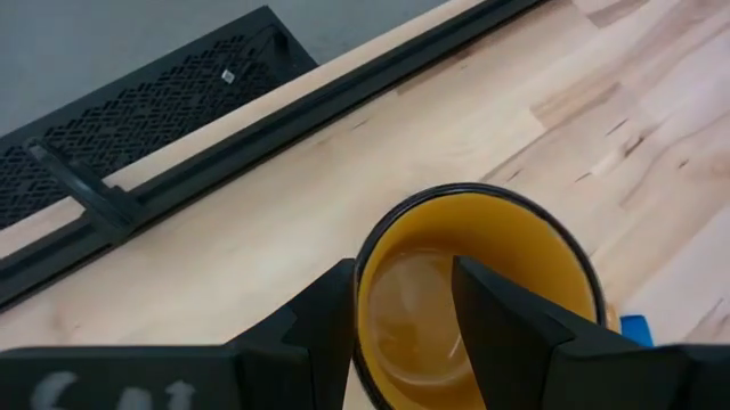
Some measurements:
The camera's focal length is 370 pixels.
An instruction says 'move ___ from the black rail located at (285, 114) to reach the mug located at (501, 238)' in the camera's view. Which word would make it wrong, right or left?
left
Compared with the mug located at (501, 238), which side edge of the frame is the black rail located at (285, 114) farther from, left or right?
right
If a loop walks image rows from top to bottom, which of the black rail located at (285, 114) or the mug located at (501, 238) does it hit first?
the black rail
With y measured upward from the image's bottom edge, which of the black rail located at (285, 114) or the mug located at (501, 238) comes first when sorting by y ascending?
the mug
